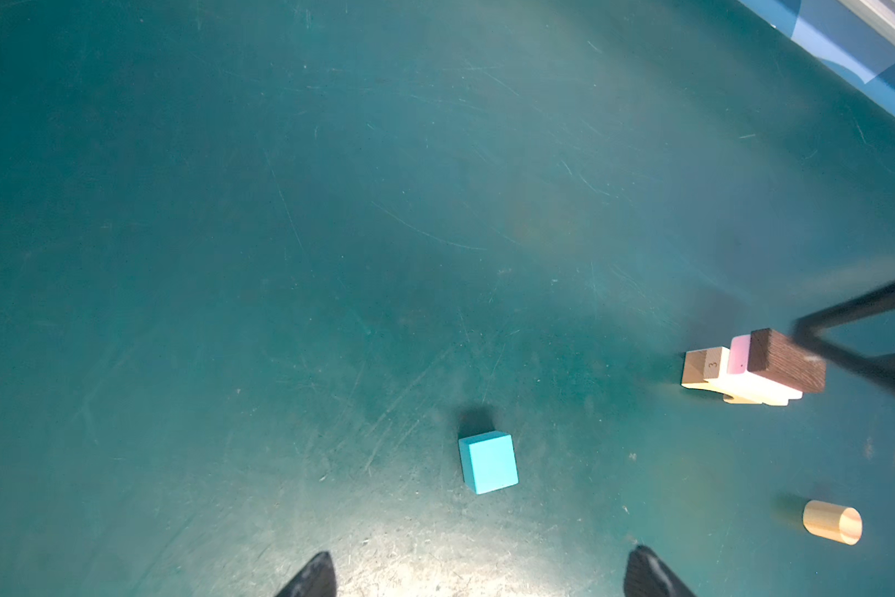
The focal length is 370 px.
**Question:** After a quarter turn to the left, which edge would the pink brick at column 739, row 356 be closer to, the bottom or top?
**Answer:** Top

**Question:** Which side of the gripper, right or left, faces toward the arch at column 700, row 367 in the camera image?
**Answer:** Right

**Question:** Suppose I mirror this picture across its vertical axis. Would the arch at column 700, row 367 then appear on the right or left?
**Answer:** Left

